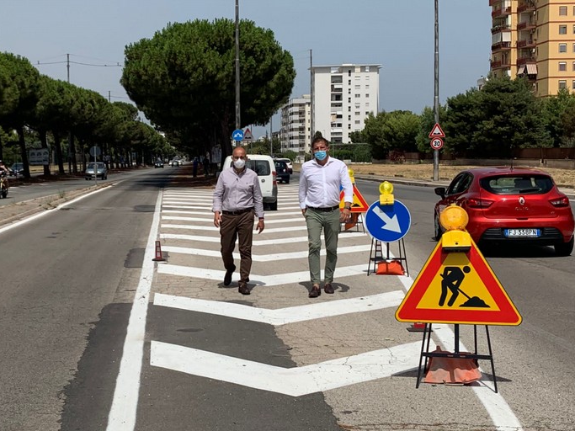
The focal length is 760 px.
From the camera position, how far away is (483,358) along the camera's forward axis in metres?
5.25

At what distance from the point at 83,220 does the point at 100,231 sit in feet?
10.6

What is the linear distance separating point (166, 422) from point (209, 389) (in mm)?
702

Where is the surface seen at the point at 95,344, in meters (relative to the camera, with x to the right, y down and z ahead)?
(-1.67, 1.13, 6.65)

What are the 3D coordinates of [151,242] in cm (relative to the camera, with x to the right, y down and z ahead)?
(-262, 51, 1474)

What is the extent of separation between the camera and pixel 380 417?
4734 mm

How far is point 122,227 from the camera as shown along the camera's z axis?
58.7 ft

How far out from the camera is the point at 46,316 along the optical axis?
7897 mm

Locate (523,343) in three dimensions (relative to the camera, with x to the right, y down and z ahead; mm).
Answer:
(2044, 1113, 6572)

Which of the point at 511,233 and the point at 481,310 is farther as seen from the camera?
the point at 511,233

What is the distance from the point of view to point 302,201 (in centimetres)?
887

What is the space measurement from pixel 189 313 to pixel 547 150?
62621 mm

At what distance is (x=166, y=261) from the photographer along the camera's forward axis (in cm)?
1183

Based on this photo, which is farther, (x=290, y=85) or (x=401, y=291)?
(x=290, y=85)

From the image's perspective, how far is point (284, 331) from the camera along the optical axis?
7134 millimetres

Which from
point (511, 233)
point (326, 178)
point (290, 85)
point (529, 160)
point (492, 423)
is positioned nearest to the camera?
point (492, 423)

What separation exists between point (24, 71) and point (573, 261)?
170 feet

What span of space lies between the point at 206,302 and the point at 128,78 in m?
42.5

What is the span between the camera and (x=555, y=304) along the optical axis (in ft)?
27.5

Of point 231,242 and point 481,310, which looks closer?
point 481,310

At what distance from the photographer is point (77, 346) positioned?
260 inches

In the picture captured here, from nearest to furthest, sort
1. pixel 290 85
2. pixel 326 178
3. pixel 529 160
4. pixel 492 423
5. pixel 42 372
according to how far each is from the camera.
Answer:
pixel 492 423, pixel 42 372, pixel 326 178, pixel 290 85, pixel 529 160

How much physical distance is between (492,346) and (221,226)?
12.8 feet
